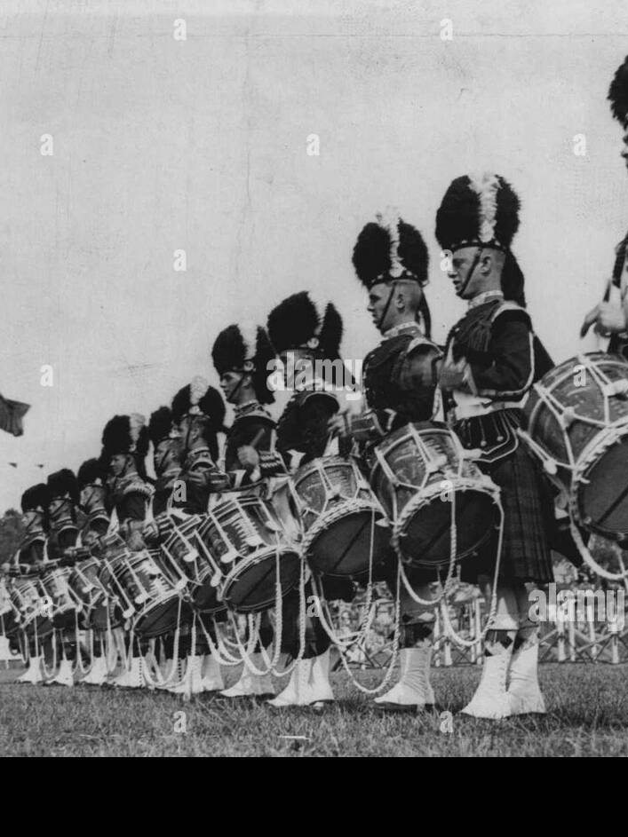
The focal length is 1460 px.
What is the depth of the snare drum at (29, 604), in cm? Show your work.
Edge pixels: (14, 578), (31, 623)
True size ≈ 39.8 cm
Size in the image = √((31 − 14)² + (623 − 578)²) = 48 px
Depth = focal length × true size / size in the image = 1460 × 39.8 / 48 = 1210.6 cm
